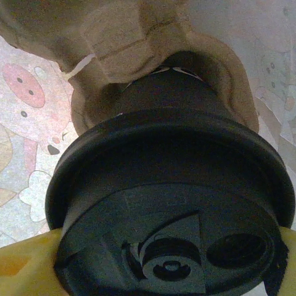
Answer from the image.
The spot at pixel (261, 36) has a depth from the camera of 152 millimeters.
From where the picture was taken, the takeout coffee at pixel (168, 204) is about 61 millimeters away.
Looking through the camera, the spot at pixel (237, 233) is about 67 millimeters away.
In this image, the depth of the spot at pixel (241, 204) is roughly 61 millimeters.
